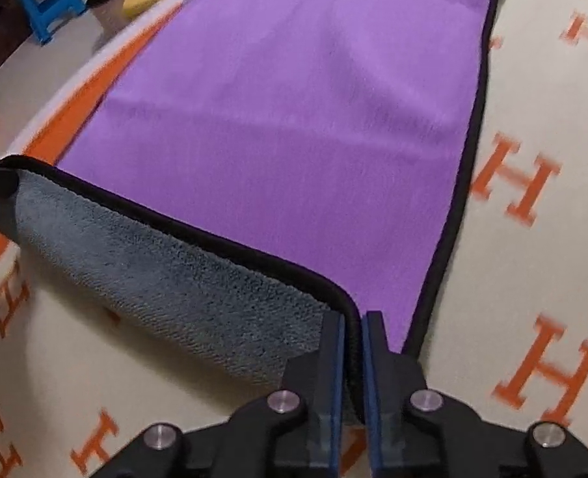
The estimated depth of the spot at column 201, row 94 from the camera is 26 cm.
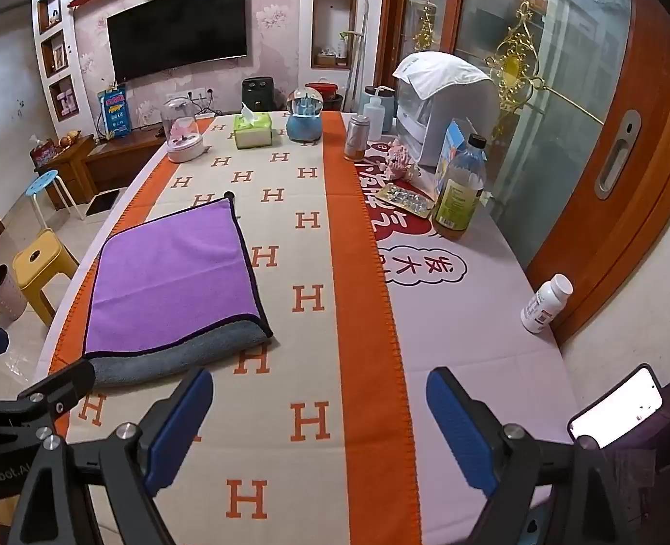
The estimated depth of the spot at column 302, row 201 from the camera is 57 cm.
